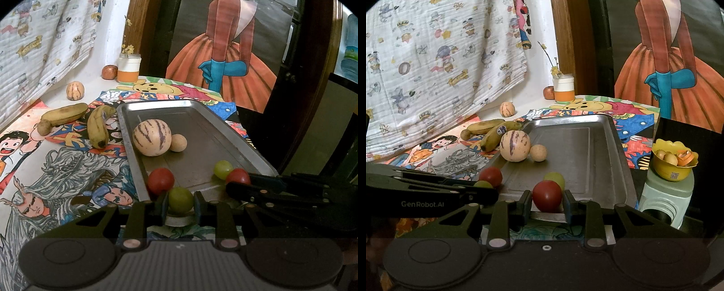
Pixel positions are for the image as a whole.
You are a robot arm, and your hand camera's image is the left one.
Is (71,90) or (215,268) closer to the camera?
(215,268)

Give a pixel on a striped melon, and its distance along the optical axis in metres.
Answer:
(152, 137), 0.205 metres

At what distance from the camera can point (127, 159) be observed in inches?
8.48

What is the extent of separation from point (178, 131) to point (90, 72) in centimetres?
44.7

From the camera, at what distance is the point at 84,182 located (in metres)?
0.168

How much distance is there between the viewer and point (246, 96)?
837 mm

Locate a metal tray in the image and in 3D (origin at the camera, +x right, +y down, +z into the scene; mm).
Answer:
(223, 138), at (83, -30, 305)

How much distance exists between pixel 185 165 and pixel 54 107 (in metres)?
0.343

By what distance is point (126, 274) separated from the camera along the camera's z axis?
0.135 feet

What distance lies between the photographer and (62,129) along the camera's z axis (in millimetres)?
243

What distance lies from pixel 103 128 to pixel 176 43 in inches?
28.28

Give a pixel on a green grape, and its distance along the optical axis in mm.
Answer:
(180, 199), 142 mm

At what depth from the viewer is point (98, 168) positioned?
191mm

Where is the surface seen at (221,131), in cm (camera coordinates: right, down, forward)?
(8.3, -4.7, 32.1)

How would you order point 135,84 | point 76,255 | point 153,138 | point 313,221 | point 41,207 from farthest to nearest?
point 135,84 → point 153,138 → point 41,207 → point 313,221 → point 76,255

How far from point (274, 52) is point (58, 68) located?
95.5cm

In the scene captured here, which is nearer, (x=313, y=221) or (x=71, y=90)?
(x=313, y=221)

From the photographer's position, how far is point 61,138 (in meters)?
0.216

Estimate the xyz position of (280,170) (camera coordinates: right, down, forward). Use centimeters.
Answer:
(56.5, 8.5, 81.5)

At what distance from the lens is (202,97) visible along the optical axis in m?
0.519

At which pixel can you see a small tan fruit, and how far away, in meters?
[178, 142], 0.239 meters
